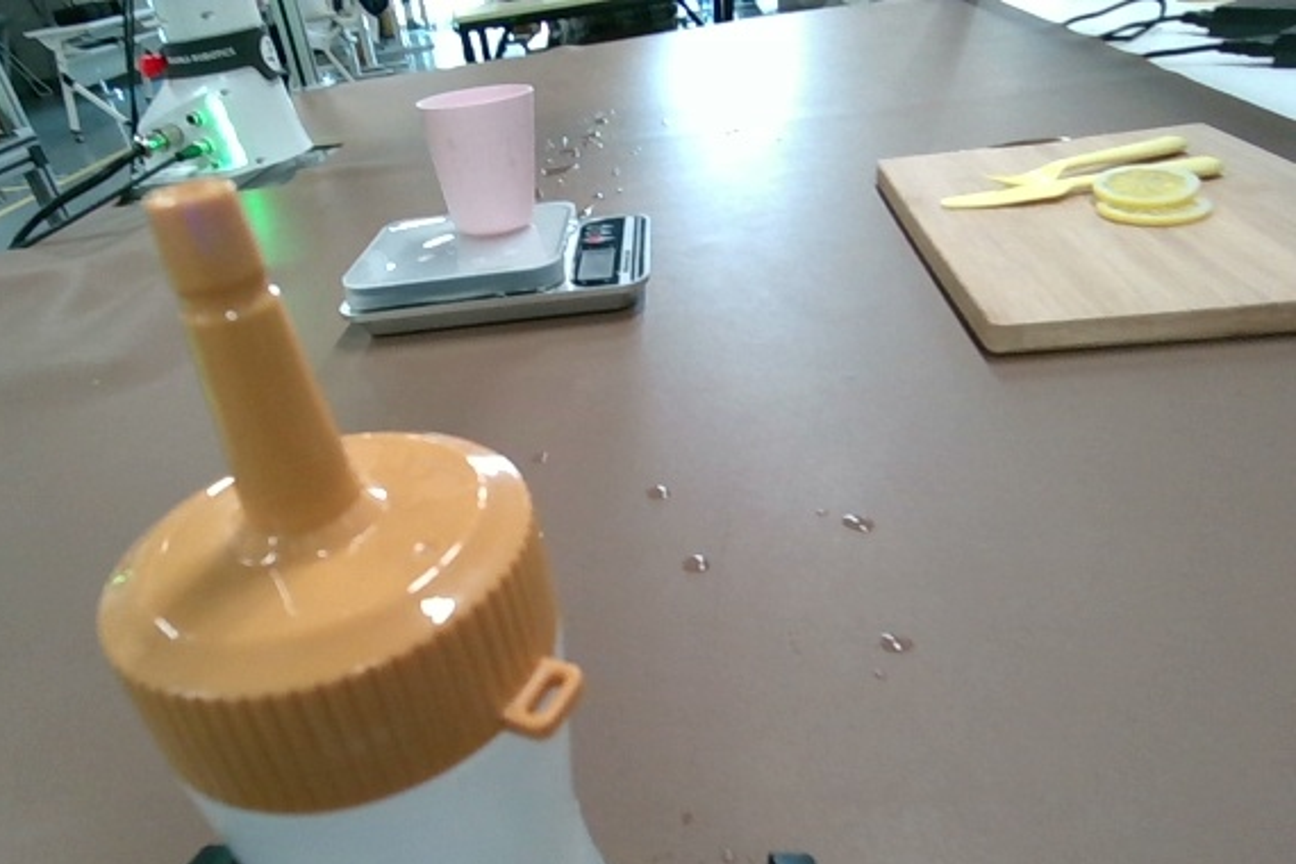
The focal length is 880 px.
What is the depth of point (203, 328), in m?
0.085
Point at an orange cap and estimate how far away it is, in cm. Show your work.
Location: (333, 624)
Edge pixels: (204, 180), (380, 797)
Apparent size = √((380 - 204)² + (797 - 180)²) = 642 px
True size ≈ 6.2 cm
Depth = focal length × true size / apparent size = 880 × 6.2 / 642 = 8.5 cm
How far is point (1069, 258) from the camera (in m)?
0.491
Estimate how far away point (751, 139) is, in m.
0.861
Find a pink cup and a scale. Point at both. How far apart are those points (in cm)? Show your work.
Pink cup: at (480, 126), depth ≈ 54.6 cm
Scale: at (424, 273), depth ≈ 55.8 cm
Offset in the image plane ≈ 9.6 cm
Depth offset = 55.8 - 54.6 = 1.2 cm
Straight-line distance = √(offset in the image plane² + depth offset²) = √(9.6² + 1.2²) = 9.7 cm
